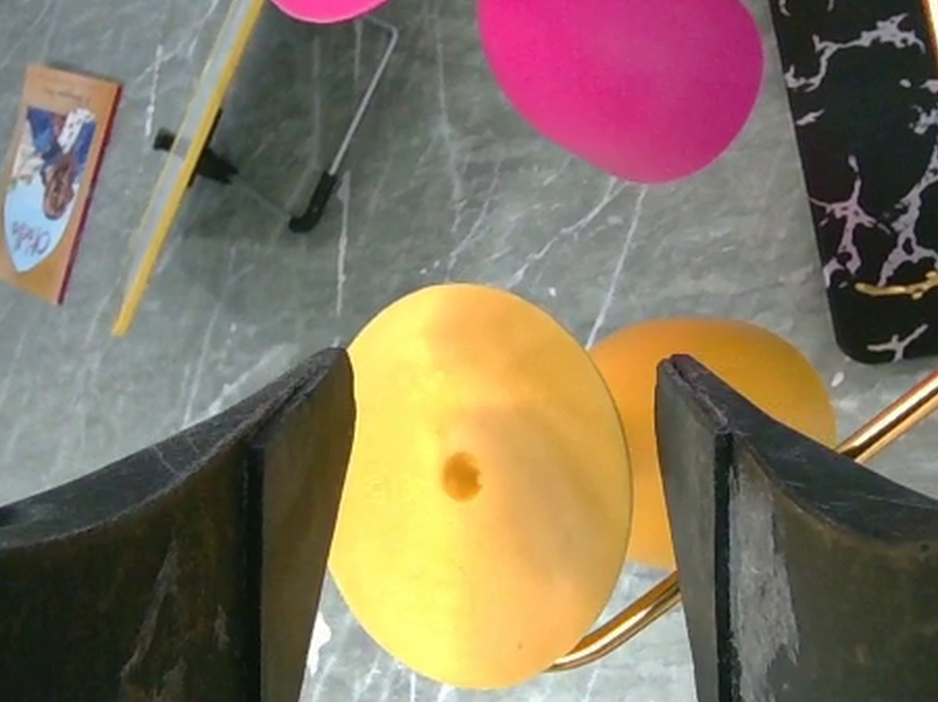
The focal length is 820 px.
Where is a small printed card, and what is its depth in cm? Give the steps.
Pixel: (65, 119)
Edges: (17, 286), (76, 73)
Span in pixels = √((76 - 17)² + (286 - 73)²) = 221 px
Physical span ≈ 19.8 cm
Depth = focal length · physical span / span in pixels = 820 · 19.8 / 221 = 73.5 cm
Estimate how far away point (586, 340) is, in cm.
45.5
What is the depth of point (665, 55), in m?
0.261
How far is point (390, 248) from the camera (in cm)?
53.2
